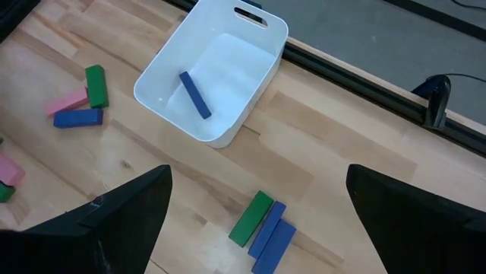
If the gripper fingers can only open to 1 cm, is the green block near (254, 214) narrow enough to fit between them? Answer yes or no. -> No
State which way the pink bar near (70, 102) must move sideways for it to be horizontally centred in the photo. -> Right
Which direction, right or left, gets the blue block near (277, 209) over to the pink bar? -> Left
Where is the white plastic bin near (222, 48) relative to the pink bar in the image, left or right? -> Right
